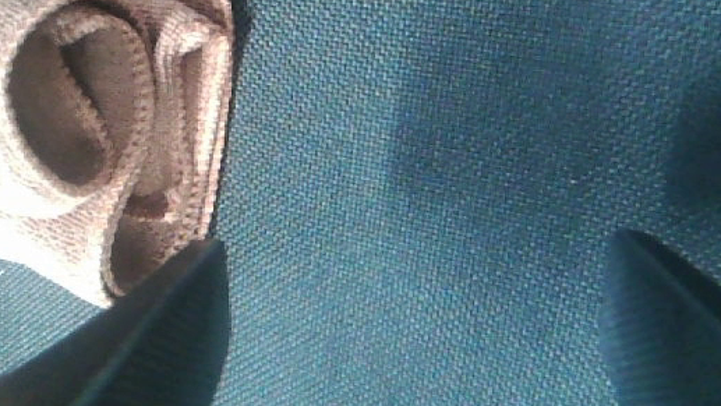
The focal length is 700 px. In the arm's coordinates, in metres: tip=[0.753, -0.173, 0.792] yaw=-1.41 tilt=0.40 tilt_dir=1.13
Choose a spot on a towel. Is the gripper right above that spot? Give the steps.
Towel: pixel (98, 21)
Where the gripper would land: (453, 233)
Gap right in the picture: about -0.068 m
Gap up in the picture: about 0.043 m
Picture right, in the arm's axes = (cos(yaw), sin(yaw)) = (cos(-1.41), sin(-1.41)) = (0.160, -0.987)
Picture up, in the arm's axes = (-sin(yaw), cos(yaw)) = (0.987, 0.160)
Move = gap right * picture right + gap up * picture up = -0.068 * (0.160, -0.987) + 0.043 * (0.987, 0.160) = (0.032, 0.074) m
New position = tip + move = (0.753, -0.173) + (0.032, 0.074) = (0.785, -0.099) m
Length of the move = sqrt(0.032^2 + 0.074^2) = 0.081 m
Lined up (within 0.02 m)? 0.081 >= 0.02, so no
